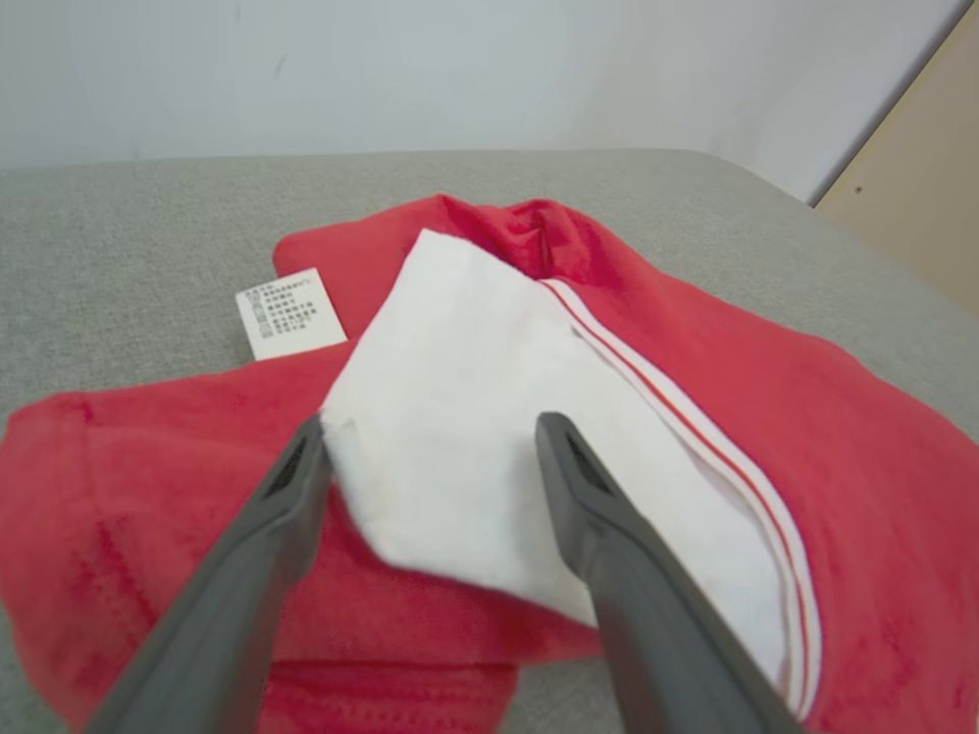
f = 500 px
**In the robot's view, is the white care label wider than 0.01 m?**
yes

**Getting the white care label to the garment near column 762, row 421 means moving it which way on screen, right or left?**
right

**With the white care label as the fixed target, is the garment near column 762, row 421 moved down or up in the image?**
up

